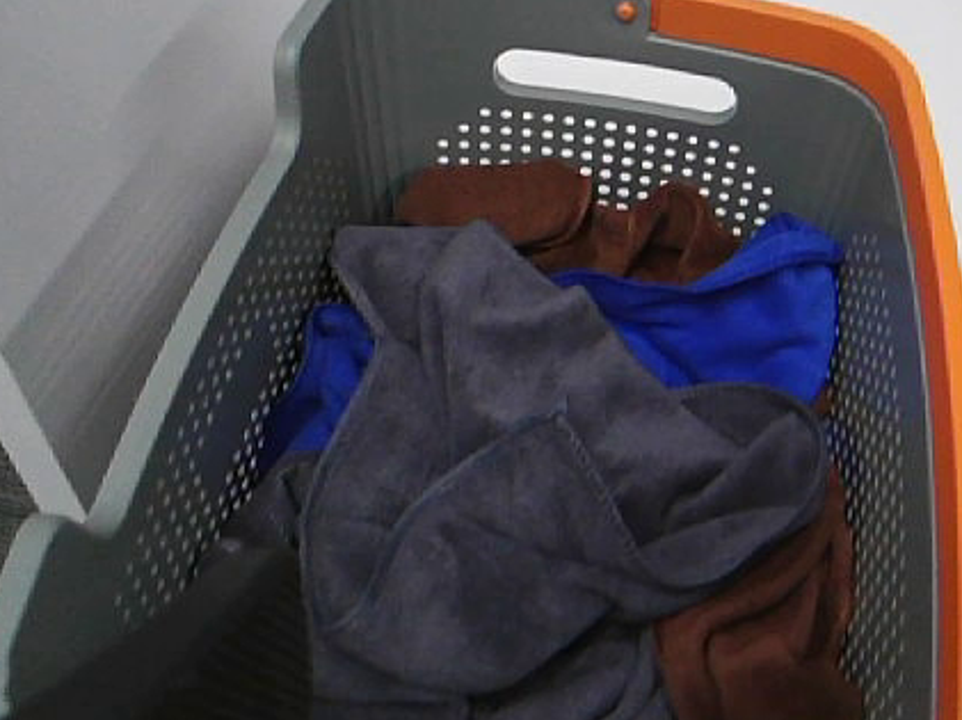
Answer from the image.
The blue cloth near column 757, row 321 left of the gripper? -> No.
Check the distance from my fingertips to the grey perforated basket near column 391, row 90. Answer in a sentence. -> The separation between the fingertips and the grey perforated basket measures 0.447 m.
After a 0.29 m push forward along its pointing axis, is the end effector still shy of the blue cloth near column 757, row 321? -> Yes.
